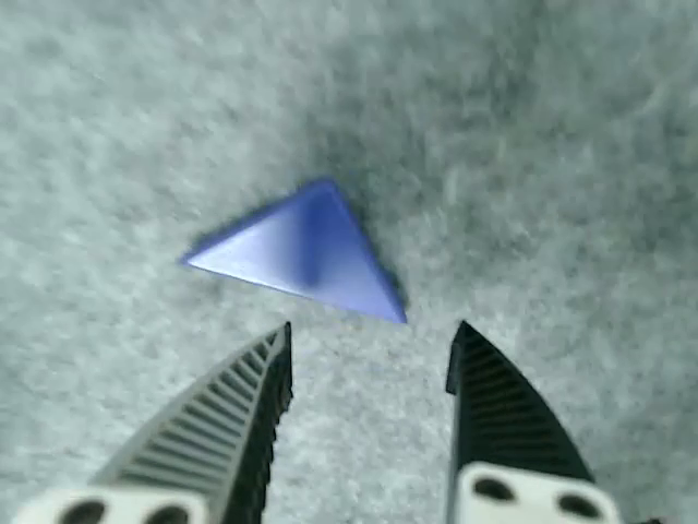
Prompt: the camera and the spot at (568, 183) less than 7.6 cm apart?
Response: no

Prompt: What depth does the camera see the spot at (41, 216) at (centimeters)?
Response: 13.1 cm

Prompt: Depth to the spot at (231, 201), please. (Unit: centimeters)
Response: 13.2 cm

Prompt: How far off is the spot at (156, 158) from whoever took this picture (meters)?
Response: 0.126 m

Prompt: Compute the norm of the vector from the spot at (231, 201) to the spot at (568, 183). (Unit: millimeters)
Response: 90 mm

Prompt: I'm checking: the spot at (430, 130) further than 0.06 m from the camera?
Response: yes

